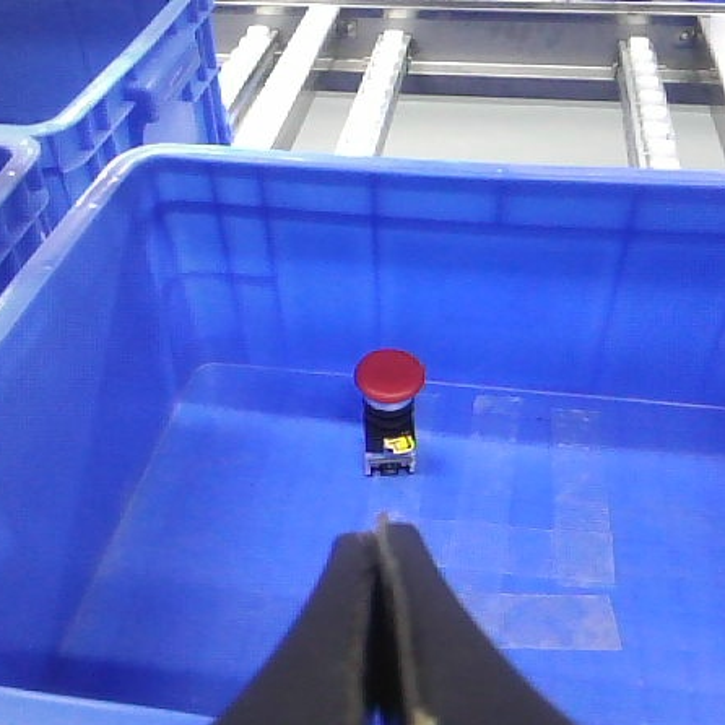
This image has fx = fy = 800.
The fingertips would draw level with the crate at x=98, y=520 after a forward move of 11.0 in.
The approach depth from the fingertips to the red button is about 12.3 in.
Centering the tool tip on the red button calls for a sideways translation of 0.4 in to the right.
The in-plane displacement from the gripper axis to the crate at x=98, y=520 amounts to 5.8 in to the left and 6.2 in down.
